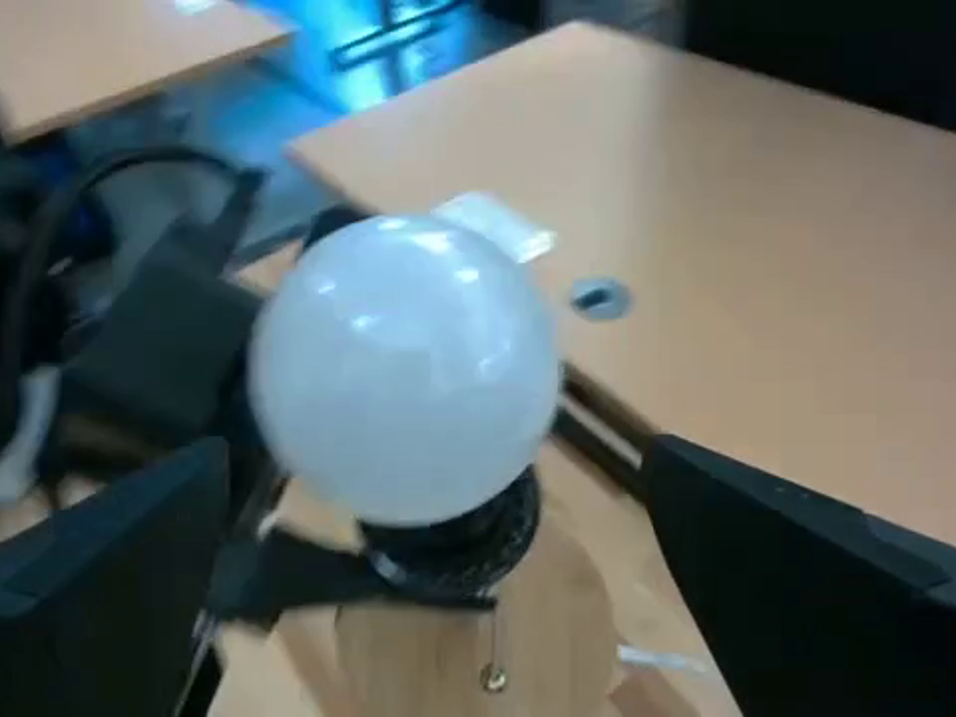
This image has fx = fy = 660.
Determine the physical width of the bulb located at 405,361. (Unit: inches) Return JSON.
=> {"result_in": 2.3}
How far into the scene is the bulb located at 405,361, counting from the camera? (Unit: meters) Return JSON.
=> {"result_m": 0.112}
